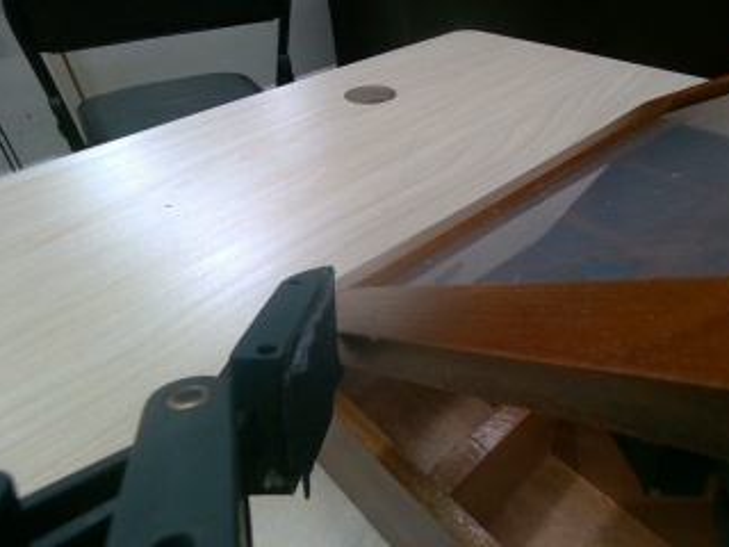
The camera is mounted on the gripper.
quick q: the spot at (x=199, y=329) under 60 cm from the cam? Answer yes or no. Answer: yes
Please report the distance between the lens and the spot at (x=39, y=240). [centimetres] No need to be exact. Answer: 31 cm
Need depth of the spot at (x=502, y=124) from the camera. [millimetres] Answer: 402 mm
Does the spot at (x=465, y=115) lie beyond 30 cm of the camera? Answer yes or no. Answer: yes
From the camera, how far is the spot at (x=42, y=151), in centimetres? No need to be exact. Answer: 141 cm
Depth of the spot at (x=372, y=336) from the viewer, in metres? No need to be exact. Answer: 0.10 m
